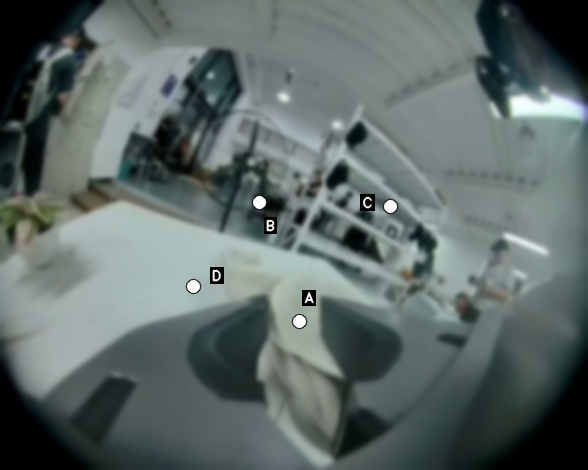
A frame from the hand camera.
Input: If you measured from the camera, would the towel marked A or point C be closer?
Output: It's the towel marked A.
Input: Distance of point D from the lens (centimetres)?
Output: The camera is 16.2 centimetres from point D.
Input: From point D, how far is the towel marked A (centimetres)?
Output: Somewhere around 16.2 centimetres.
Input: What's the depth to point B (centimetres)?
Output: I'd estimate 118.9 centimetres.
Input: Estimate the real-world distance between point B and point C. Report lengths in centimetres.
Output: Looks like 160.1 centimetres.
